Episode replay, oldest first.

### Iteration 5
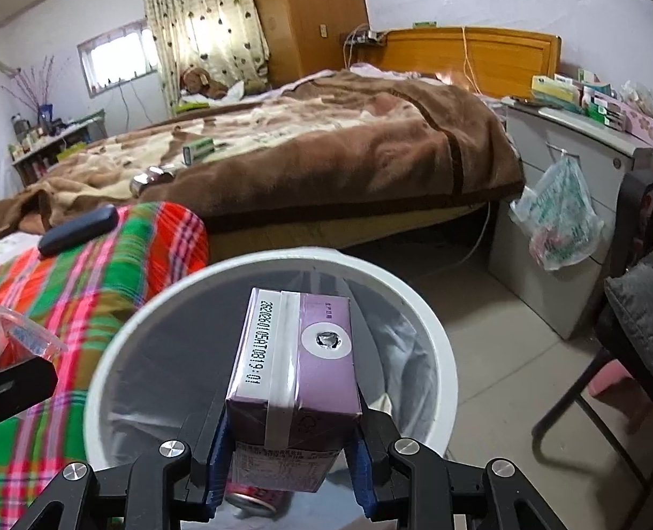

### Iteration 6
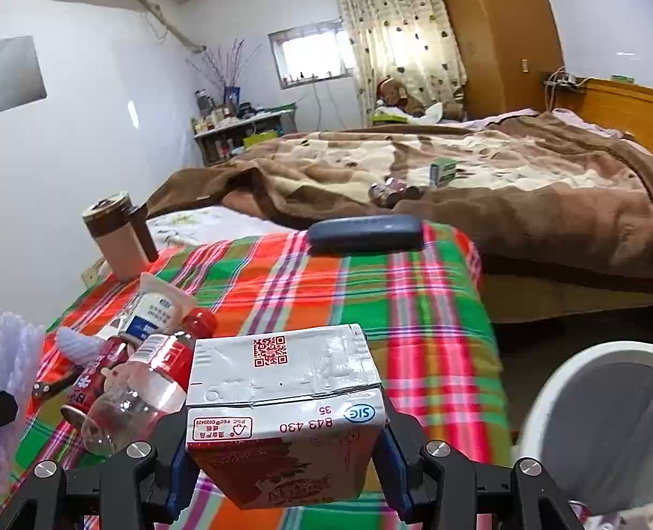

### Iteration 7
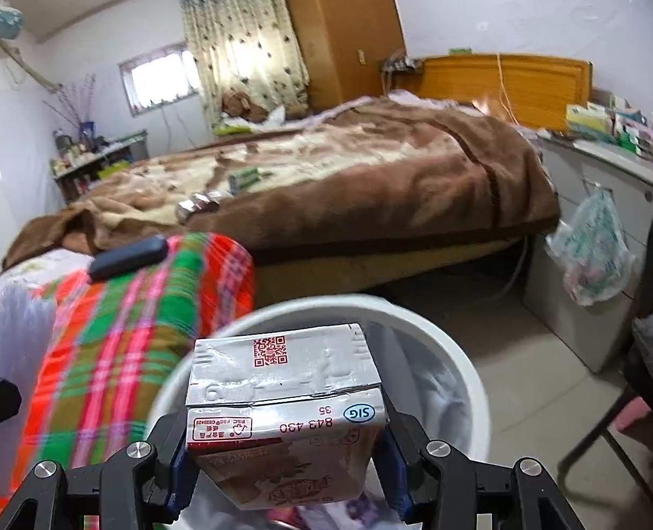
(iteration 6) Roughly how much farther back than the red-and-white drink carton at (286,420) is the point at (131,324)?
Approximately 162 millimetres.
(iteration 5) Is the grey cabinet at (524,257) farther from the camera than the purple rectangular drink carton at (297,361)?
Yep.
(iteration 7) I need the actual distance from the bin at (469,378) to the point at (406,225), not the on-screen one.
About 544 millimetres apart.
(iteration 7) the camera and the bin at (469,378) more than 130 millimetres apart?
Yep.
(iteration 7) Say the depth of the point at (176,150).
That's 2415 millimetres.
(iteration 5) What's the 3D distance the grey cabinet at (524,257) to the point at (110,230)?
Around 967 millimetres, point to point.
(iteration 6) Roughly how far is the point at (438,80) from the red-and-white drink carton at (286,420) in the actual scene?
Around 2727 millimetres, point to point.
